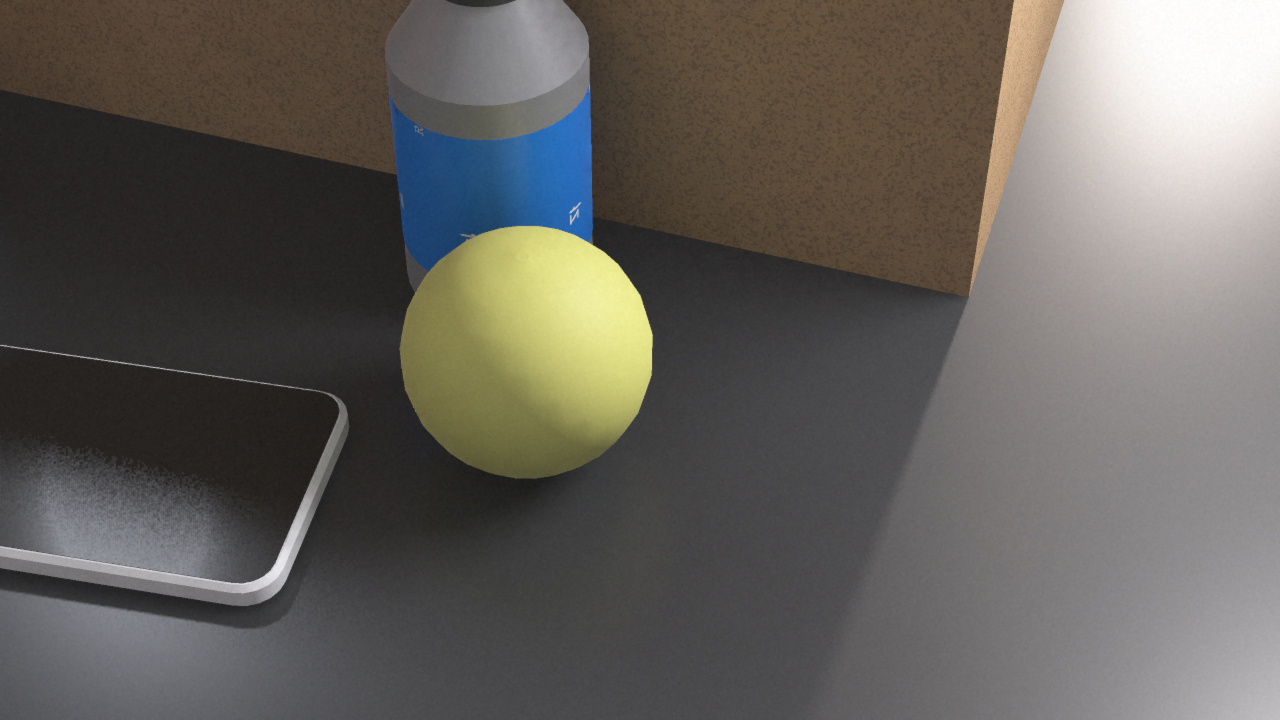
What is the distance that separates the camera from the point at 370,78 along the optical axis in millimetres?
622

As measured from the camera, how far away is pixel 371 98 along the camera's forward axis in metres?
0.627

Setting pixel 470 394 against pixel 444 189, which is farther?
pixel 444 189

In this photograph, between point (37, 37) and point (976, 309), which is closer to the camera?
point (976, 309)

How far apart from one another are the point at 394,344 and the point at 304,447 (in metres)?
0.054

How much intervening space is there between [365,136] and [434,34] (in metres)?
0.106

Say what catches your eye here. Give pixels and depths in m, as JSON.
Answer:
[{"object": "ball", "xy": [526, 352], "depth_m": 0.504}]

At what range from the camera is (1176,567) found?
52.8cm

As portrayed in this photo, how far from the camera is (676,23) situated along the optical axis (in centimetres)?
57.1

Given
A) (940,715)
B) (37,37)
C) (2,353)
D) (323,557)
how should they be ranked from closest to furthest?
(940,715) < (323,557) < (2,353) < (37,37)

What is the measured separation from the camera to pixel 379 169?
25.44 inches

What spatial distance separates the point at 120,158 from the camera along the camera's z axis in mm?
651

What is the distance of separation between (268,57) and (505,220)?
11.4 centimetres

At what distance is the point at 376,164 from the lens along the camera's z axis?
0.645m

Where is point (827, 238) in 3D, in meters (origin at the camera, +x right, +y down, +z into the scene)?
(0.056, -0.036, 0.606)

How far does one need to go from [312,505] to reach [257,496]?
0.014 metres

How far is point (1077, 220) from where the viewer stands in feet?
2.065

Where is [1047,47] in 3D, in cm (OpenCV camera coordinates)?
(13.8, -10.6, 68.9)
